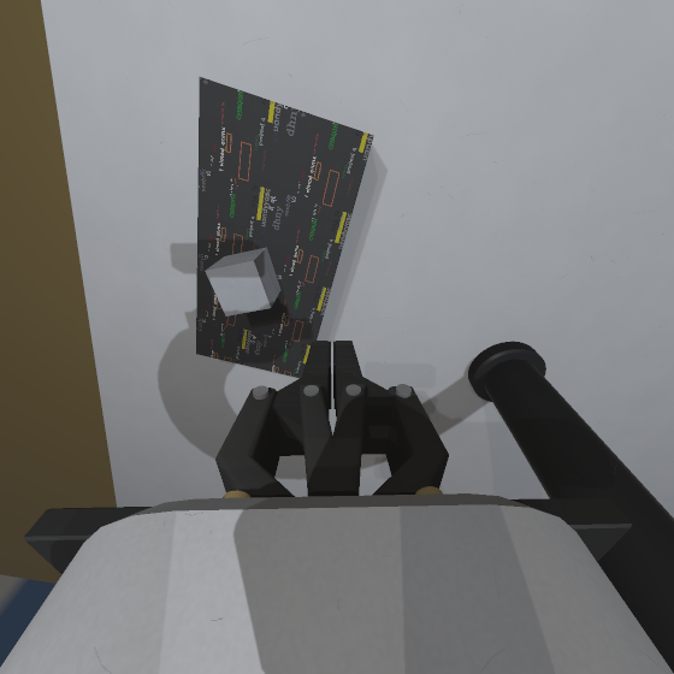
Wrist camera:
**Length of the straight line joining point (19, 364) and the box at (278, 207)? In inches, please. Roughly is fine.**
78 in

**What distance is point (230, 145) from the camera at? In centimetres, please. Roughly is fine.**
22 cm

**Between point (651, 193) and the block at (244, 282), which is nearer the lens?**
The block at (244, 282)

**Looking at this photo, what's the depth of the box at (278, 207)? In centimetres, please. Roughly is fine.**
24 cm

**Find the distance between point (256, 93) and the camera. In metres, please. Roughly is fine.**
0.24 m

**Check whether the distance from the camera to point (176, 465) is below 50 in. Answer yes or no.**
Yes

